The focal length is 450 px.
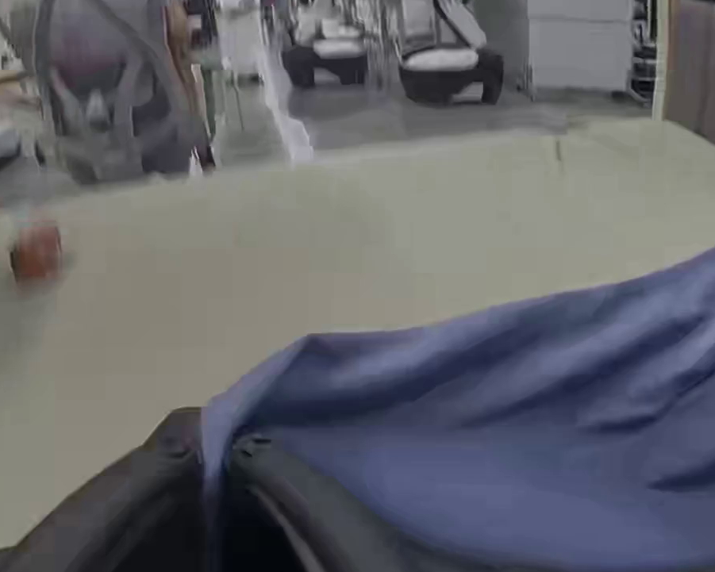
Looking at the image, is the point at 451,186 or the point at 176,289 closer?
the point at 176,289

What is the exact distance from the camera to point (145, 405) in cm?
41.7

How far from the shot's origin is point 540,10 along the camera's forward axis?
248.1 centimetres

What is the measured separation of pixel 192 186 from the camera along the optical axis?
0.84 m

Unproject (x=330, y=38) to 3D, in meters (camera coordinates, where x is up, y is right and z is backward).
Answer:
(1.860, -0.111, -3.112)

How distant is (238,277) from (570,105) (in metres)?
2.88

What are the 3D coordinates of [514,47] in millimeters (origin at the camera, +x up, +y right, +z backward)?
(1522, 1172, -2748)

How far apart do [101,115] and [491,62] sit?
2.32 m

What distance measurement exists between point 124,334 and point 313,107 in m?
2.64

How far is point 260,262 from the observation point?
0.63 m

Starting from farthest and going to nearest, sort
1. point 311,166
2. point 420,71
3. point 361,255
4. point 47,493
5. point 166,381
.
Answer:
1. point 420,71
2. point 311,166
3. point 361,255
4. point 166,381
5. point 47,493

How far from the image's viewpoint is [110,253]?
2.115 ft

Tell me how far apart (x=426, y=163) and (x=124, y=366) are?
684mm

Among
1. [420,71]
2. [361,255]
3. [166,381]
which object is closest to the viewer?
[166,381]

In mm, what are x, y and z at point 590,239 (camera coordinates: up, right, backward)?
(57, 362, -653)

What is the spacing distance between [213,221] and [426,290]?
0.38 metres

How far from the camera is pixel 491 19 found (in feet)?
9.40

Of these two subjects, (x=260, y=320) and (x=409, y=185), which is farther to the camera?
(x=409, y=185)

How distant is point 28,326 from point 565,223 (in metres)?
0.81

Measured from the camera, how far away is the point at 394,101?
9.325 feet

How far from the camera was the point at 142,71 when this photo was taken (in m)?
0.92

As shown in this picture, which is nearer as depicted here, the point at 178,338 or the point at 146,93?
the point at 178,338

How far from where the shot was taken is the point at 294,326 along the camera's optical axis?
20.60 inches
